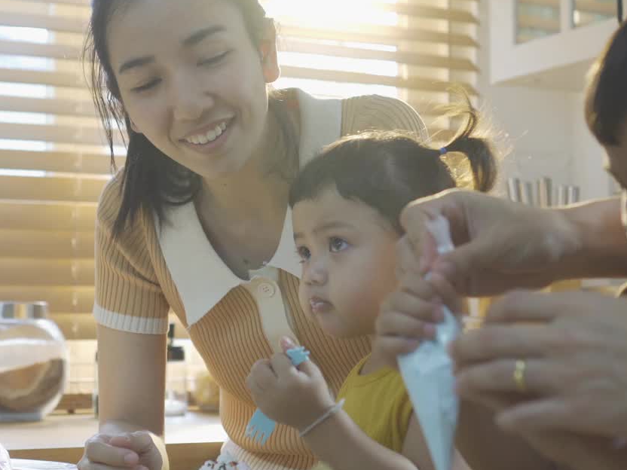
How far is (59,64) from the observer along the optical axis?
8.14 feet

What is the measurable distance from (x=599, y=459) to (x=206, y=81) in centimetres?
78

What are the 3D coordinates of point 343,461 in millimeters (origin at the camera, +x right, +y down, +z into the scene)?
(30, 232, 983)

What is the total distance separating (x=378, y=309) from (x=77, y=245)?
4.75 feet

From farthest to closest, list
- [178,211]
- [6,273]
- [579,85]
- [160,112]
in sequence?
[579,85], [6,273], [178,211], [160,112]

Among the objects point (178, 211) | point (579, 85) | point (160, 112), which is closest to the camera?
point (160, 112)

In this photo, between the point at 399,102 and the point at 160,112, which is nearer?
the point at 160,112

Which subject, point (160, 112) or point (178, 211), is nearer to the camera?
point (160, 112)

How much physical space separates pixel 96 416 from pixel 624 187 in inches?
69.1

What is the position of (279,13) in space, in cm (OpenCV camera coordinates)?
(-10, -63, 272)

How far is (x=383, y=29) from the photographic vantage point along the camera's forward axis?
9.36 ft

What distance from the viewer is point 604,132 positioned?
767 mm

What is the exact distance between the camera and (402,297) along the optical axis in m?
0.75

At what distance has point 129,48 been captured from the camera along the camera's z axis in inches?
50.1

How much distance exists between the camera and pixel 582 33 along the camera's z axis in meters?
2.53

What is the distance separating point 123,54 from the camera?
129cm

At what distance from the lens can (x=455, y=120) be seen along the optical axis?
9.78ft

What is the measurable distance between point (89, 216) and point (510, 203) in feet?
5.92

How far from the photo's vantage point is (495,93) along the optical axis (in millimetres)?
2956

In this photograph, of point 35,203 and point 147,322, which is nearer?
point 147,322

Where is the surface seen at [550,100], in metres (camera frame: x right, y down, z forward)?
(0.74, -0.42, 3.01)

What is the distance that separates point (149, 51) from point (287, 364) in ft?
1.61

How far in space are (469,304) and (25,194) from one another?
4.12 ft
